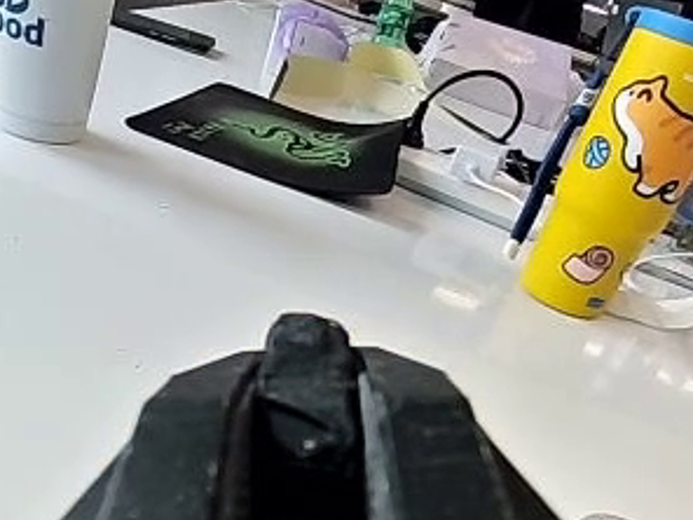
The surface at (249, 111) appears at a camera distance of 772 millimeters.
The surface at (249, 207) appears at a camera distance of 520 millimeters.
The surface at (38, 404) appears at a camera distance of 260 millimeters.
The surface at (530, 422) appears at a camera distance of 375 millimeters.
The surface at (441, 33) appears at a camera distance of 1324 millimeters.
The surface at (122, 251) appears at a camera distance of 394 millimeters.
